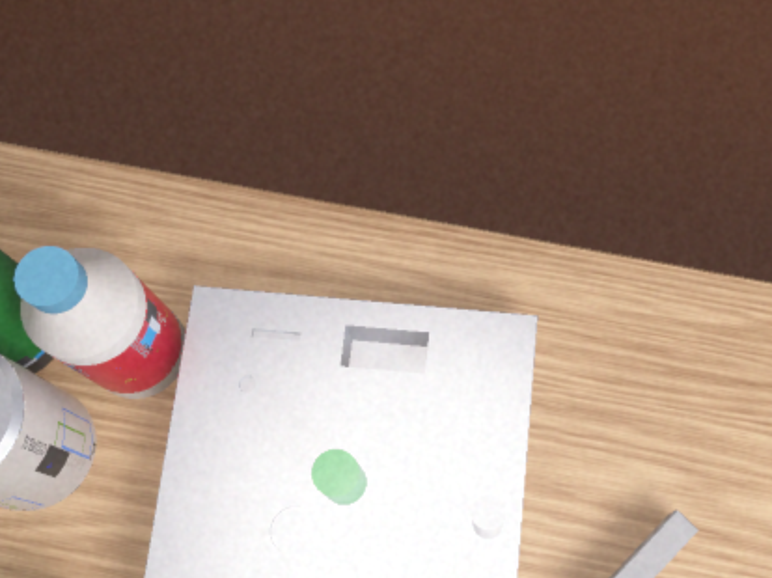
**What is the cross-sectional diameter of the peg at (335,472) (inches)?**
around 1 inch

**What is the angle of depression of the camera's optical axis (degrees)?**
around 72°

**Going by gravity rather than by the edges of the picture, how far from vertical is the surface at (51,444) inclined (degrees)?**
around 0°

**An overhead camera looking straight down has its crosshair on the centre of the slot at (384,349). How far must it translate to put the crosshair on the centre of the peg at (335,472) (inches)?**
around 3 inches

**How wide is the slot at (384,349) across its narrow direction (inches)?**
around 1 inch

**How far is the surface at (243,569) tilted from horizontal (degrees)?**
around 0°

